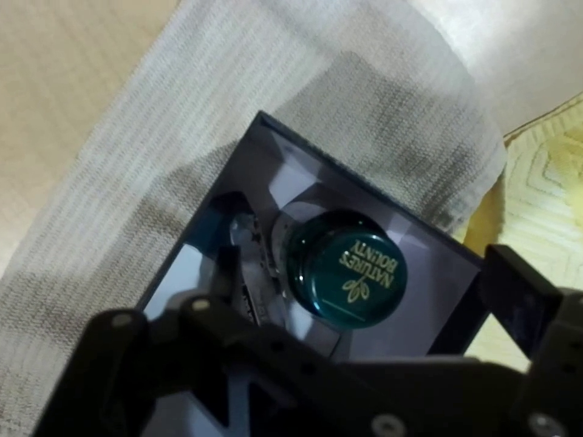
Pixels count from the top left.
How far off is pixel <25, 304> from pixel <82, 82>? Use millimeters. It's about 137 millimeters.
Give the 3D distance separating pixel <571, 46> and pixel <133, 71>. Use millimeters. approx 273 millimeters
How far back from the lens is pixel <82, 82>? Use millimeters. It's about 255 millimeters away.
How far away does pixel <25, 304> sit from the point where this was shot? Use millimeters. 263 millimeters from the camera.
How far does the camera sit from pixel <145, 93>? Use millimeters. 256 millimeters.
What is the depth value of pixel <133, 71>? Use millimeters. That's 254 millimeters.
